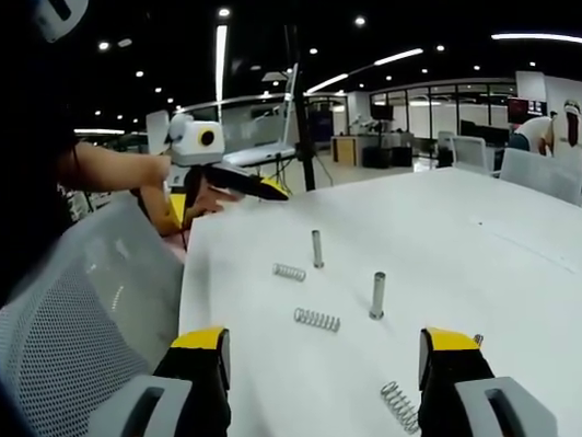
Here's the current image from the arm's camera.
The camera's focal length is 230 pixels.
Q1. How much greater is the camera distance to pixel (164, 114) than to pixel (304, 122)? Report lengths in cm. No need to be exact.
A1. ~405 centimeters.

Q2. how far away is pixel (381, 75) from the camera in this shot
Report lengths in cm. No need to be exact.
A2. ~490 centimeters.

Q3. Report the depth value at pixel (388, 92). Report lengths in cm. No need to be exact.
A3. ~513 centimeters.

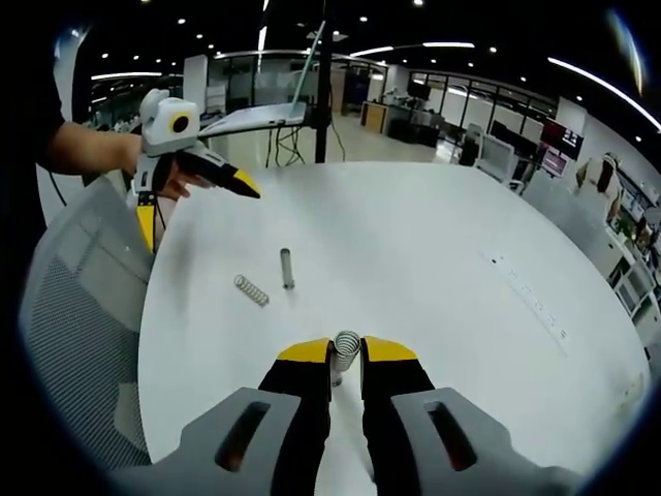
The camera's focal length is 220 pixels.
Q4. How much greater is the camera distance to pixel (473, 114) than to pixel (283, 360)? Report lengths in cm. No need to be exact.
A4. ~402 centimeters.

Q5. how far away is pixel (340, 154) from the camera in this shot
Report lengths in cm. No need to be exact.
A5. ~308 centimeters.

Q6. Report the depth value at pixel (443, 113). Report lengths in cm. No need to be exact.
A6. ~468 centimeters.

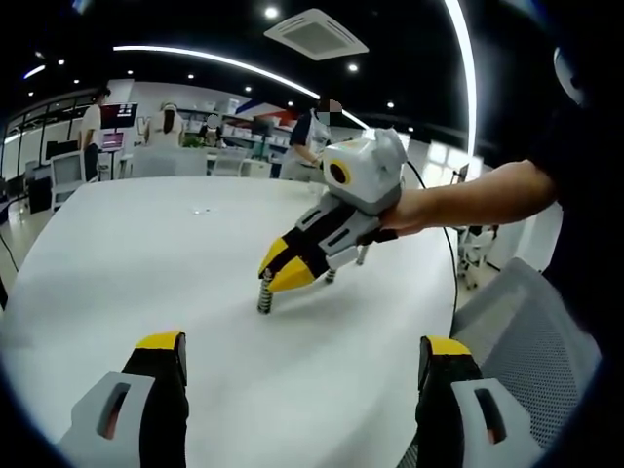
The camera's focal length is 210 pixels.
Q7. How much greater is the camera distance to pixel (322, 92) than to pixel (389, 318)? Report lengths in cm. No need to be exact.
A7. ~385 centimeters.

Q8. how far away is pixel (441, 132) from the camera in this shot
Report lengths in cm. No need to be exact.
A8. ~355 centimeters.

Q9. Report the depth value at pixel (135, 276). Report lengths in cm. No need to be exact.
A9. ~20 centimeters.

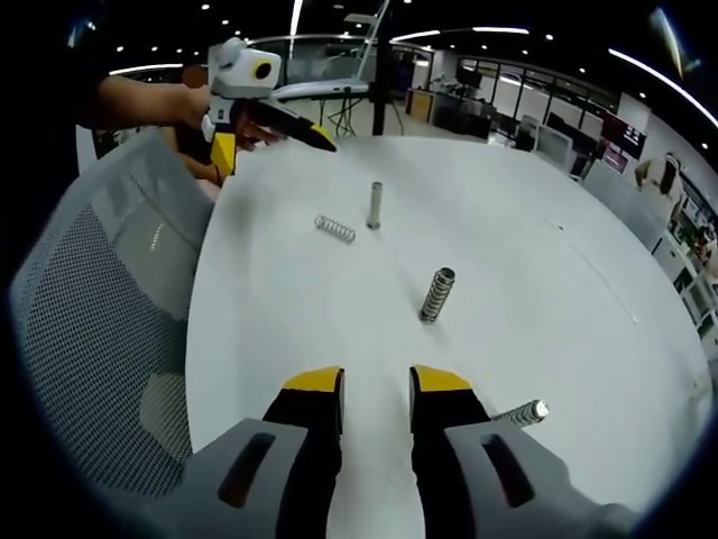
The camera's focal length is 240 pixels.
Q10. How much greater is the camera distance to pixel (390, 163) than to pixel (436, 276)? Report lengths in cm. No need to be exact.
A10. ~29 centimeters.

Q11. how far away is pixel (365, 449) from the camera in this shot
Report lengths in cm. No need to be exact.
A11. ~12 centimeters.

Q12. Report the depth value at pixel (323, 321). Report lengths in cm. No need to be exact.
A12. ~19 centimeters.

